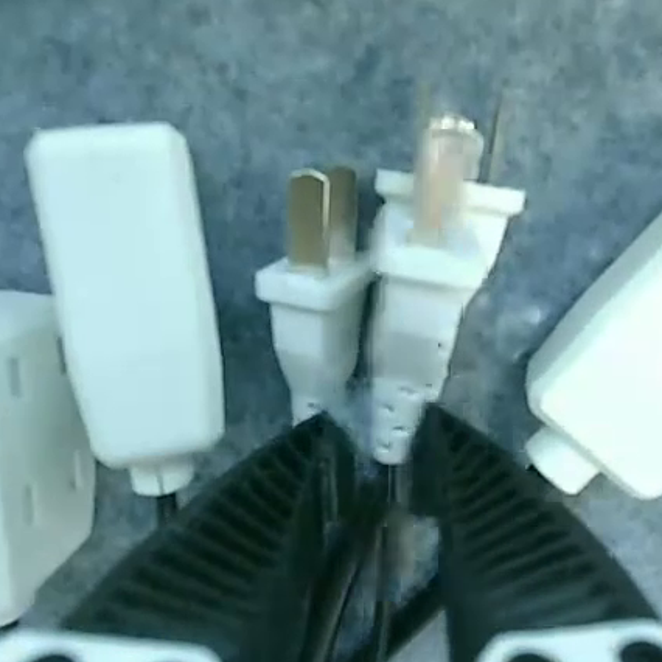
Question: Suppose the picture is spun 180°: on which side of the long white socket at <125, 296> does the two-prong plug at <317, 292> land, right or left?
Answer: left

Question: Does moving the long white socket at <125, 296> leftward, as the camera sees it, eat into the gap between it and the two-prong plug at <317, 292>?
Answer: no

